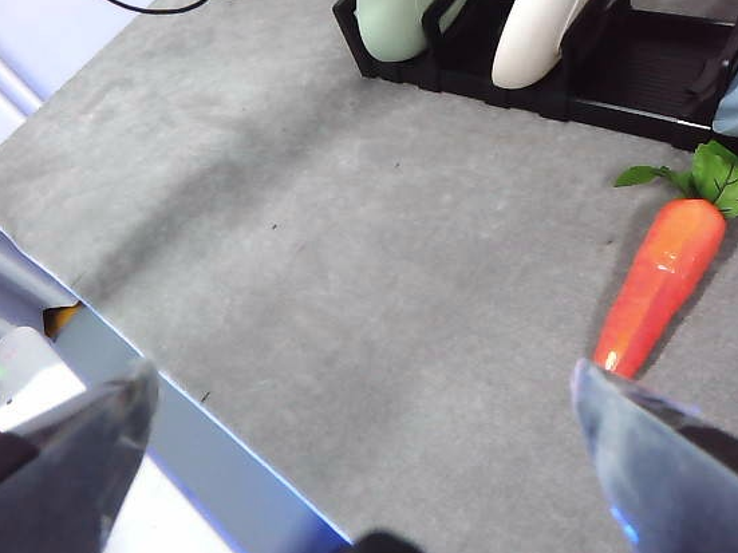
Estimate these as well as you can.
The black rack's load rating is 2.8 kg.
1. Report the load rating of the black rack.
The black rack's load rating is 2.8 kg.
2. How much extra distance from the camera does the rack at <602, 75> have compared with the spot at pixel <477, 488>? Tell me briefly.
Just about 12.0 centimeters.
3. 81 centimeters — is the table at <308, 277> closer than that to the camera? True or false?
true
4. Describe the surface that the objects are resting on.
The objects are resting on a flat, mottled grey surface.
5. Tell me the distance between the table at <308, 277> and the carrot at <662, 269>. Answer in a sentence.
It comes to 25.9 centimeters.
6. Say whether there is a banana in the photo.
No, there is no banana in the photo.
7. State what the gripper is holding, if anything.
Nothing; it is empty.
